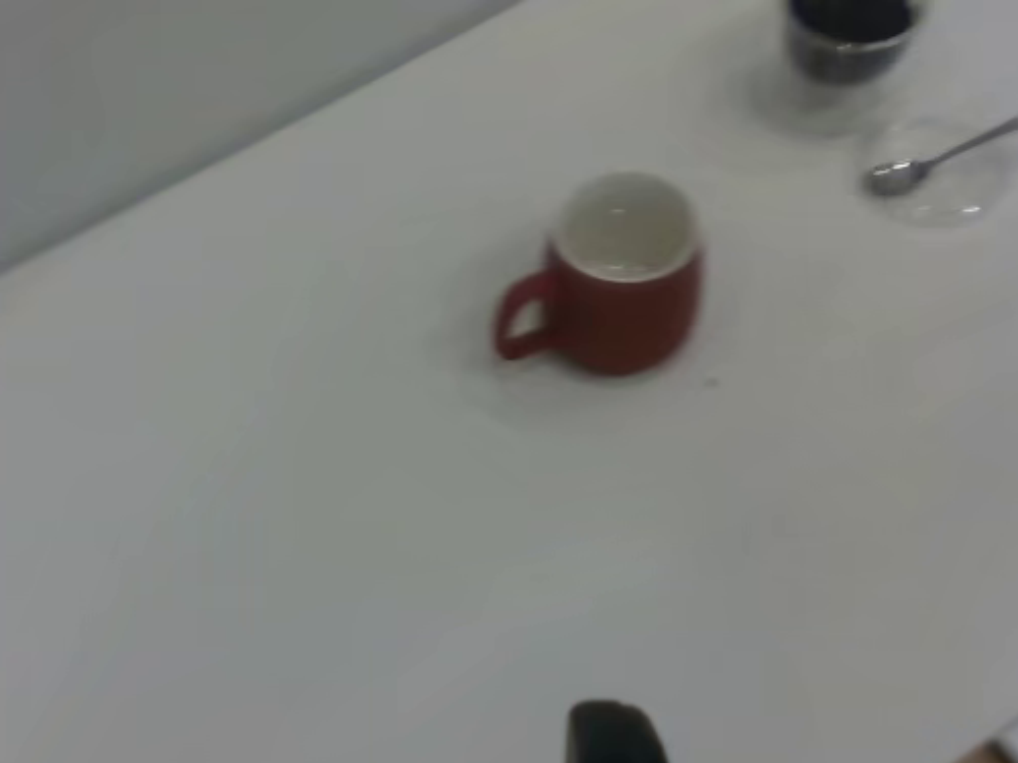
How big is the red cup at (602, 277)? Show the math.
Real span ≈ 10.8 cm
Edges: (588, 368), (620, 173)
Apparent span = √((620 − 588)² + (368 − 173)²) = 198 px
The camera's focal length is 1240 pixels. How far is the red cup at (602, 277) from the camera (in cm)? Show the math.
Depth = focal length × real span / apparent span = 1240 × 10.8 / 198 = 67.6 cm
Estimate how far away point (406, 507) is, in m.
0.698
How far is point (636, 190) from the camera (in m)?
0.667
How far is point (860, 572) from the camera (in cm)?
65.4
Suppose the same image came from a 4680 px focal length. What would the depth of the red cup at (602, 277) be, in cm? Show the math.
Depth = focal length × real span / apparent span = 4680 × 10.8 / 198 = 255.3 cm
